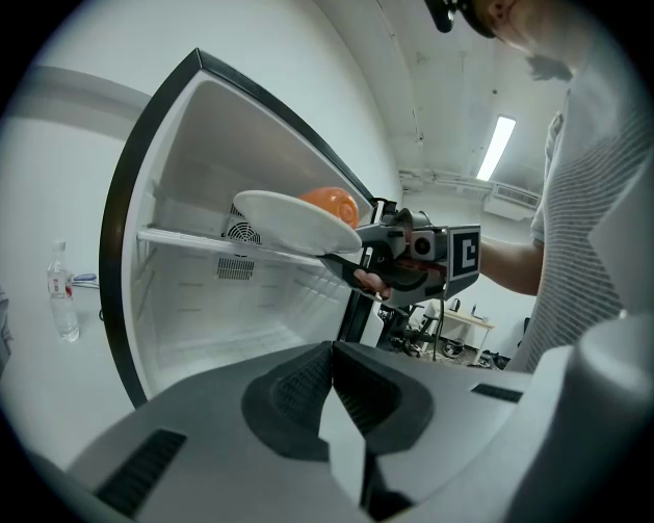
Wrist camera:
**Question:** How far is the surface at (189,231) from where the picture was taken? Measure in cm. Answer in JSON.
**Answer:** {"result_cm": 24.6}

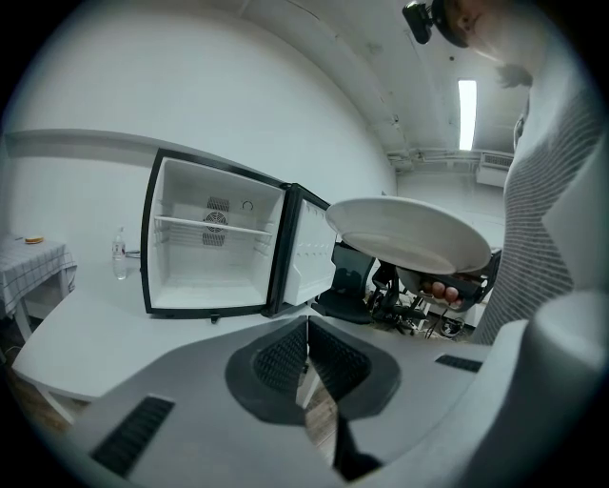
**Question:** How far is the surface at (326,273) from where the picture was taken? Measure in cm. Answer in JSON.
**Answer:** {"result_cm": 71.4}

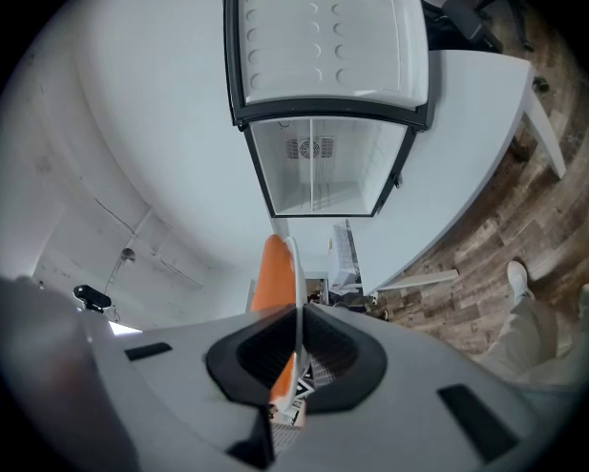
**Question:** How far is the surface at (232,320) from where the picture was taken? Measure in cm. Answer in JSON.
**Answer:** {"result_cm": 7.7}

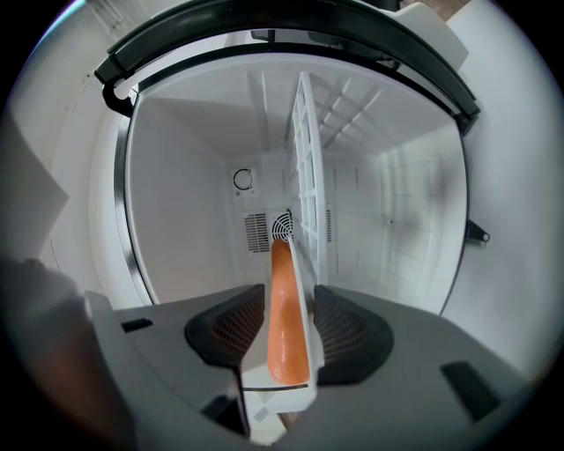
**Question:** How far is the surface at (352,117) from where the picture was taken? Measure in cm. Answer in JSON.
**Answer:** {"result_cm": 14.5}

